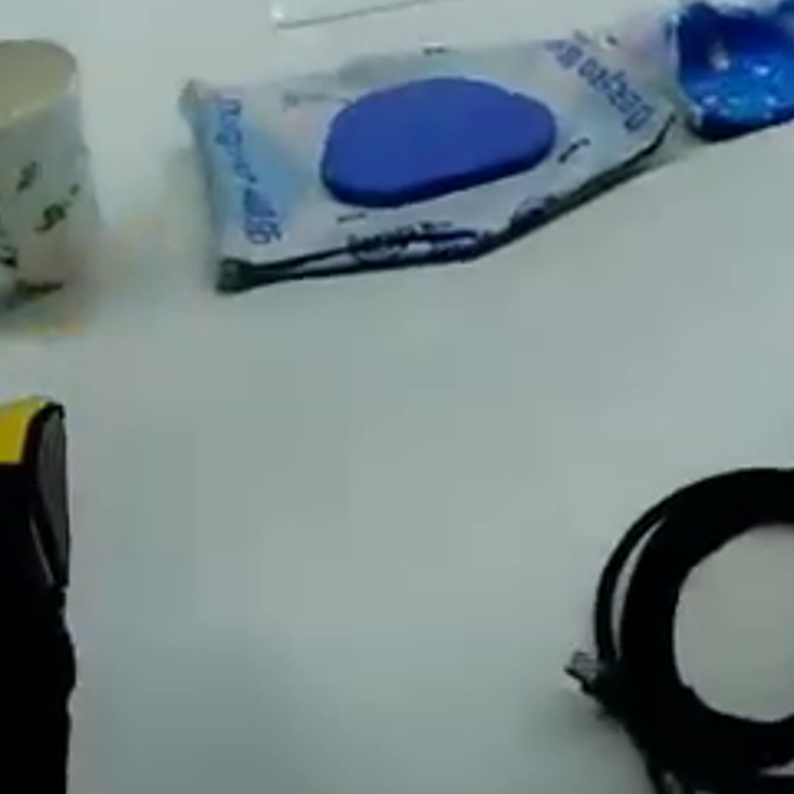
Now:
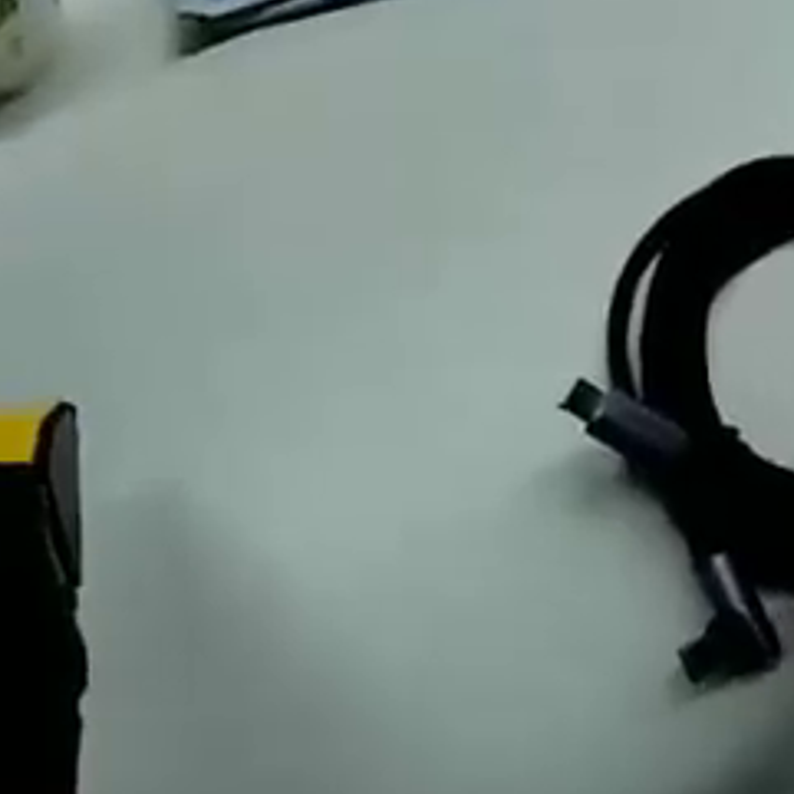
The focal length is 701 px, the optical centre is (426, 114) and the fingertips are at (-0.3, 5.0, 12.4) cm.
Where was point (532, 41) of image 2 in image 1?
[549, 333]
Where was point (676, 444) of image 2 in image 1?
[641, 682]
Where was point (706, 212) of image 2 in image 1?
[683, 509]
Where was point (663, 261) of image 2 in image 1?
[646, 548]
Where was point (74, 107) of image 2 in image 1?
[110, 319]
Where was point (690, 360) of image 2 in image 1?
[660, 634]
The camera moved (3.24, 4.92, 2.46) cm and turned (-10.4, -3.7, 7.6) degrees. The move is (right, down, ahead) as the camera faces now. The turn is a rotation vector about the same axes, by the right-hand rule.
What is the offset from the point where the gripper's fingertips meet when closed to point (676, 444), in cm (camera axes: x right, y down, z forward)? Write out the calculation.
Match in image 1: (641, 682)
Lens distortion: too large to triangulate
Depth by eye ≈ 11.1 cm
Right of the camera ≈ 4.5 cm
Down from the camera ≈ 6.0 cm
From the fingertips = (right, down, depth) − fingertips = (4.5, 6.0, 11.1) − (-0.3, 5.0, 12.4) = (4.8, 1.0, -1.3) cm
Is that point where the fingertips would close? maybe
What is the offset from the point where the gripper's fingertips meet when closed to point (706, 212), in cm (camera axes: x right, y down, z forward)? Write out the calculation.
Match in image 1: (683, 509)
Lens distortion: too large to triangulate
Depth by eye ≈ 15.8 cm
Right of the camera ≈ 6.7 cm
Down from the camera ≈ 2.3 cm
From the fingertips = (right, down, depth) − fingertips = (6.7, 2.3, 15.8) − (-0.3, 5.0, 12.4) = (7.0, -2.7, 3.4) cm
Is that point where the fingertips would close? no
